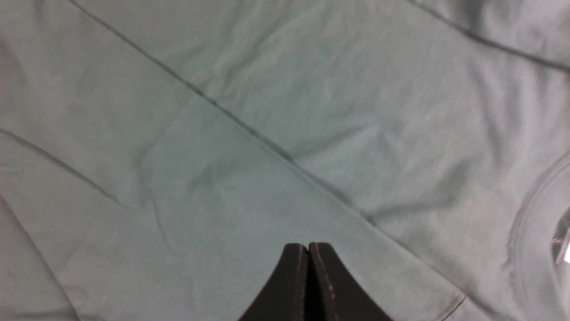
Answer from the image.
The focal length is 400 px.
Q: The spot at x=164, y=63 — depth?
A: 31.2 cm.
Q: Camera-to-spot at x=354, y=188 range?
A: 30.0 cm.
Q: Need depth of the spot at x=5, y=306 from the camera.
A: 30.4 cm.
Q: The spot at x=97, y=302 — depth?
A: 29.8 cm.
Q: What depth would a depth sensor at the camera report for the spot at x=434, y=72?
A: 31.3 cm.
